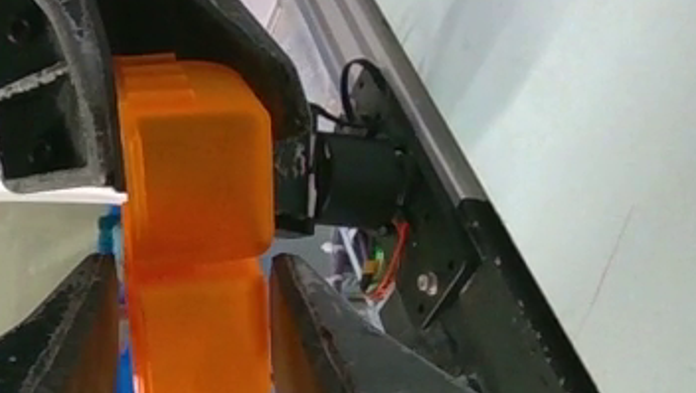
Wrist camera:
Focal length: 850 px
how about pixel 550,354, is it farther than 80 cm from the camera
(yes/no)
no

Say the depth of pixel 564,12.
47.3 cm

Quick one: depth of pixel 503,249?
49.9 cm

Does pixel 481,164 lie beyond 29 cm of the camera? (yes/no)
yes

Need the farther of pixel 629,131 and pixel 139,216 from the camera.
pixel 629,131

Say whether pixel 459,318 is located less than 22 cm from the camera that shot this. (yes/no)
no

